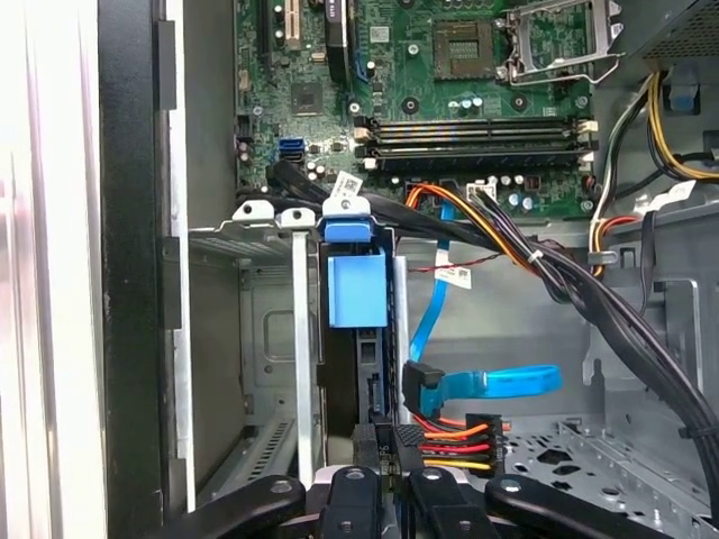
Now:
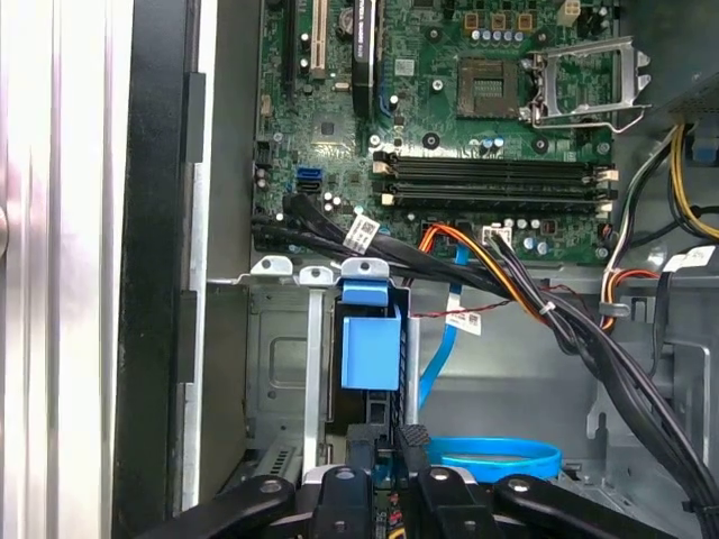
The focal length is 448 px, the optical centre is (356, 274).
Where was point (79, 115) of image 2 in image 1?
[56, 103]
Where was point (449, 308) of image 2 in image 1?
[438, 263]
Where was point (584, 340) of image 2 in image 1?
[574, 285]
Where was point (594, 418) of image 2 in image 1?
[590, 364]
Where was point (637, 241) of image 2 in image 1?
[621, 193]
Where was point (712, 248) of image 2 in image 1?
[693, 182]
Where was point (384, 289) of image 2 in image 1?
[367, 225]
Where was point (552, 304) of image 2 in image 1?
[539, 252]
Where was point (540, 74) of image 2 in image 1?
[514, 32]
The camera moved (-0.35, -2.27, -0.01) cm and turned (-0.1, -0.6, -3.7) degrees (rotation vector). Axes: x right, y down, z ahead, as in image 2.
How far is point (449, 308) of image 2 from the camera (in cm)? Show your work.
Match in image 1: (438, 263)
Lens distortion: small
Without the rotation = (438, 263) rotated by (0.1, 0.6, 3.7) degrees = (443, 268)
Disparity in y = 268 − 308 = -40 px
Pixels from centre = 268 − 274 = -6 px
Depth = (focal length × move down − pixels from centre × move ahead) / disparity = (448 × (-2.27) − (-6) × (-0.01)) / (-40) = (-1016.96 − 0.06) / (-40) = -1017.02 / (-40) = 25.4 cm
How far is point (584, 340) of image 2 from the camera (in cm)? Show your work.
Match in image 1: (574, 285)
Lens distortion: small
Without the rotation = (574, 285) rotated by (0.1, 0.6, 3.7) degrees = (579, 299)
Disparity in y = 299 − 340 = -41 px
Pixels from centre = 299 − 274 = 25 px
Depth = (focal length × move down − pixels from centre × move ahead) / disparity = (448 × (-2.27) − 25 × (-0.01)) / (-41) = (-1016.96 − (-0.25)) / (-41) = -1016.71 / (-41) = 24.8 cm
